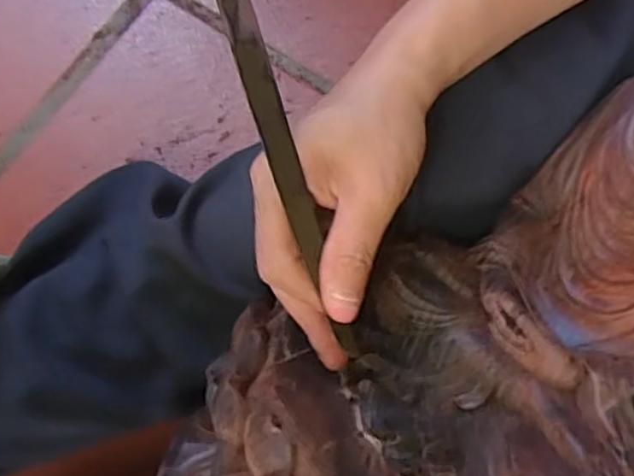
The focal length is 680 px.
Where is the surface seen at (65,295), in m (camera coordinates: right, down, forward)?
(-0.156, 0.035, 0.426)

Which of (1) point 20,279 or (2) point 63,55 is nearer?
(1) point 20,279

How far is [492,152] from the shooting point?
0.35 m

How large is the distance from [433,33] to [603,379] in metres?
0.16

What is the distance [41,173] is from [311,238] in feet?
1.13

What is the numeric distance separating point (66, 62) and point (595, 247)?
45.6 centimetres

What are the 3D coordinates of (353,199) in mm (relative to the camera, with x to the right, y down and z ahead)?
(15, -16, 280)

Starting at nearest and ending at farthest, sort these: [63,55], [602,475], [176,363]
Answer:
[602,475] < [176,363] < [63,55]

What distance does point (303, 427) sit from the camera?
0.923ft

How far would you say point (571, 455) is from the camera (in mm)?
255

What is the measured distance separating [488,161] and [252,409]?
17.2cm

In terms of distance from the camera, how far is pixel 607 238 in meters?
0.29

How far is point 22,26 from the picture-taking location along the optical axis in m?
0.58

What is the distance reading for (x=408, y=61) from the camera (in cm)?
28.8

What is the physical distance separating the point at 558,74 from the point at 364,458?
204mm

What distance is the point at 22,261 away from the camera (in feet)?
1.45

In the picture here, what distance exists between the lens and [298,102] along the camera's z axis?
55.8 cm

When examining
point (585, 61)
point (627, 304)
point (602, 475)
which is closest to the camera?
point (602, 475)

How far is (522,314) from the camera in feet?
0.94

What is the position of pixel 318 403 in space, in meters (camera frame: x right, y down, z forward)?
(0.001, 0.073, 0.299)

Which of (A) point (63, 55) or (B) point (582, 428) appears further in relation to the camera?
(A) point (63, 55)

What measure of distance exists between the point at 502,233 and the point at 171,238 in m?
0.18

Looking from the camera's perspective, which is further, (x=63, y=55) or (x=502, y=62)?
(x=63, y=55)
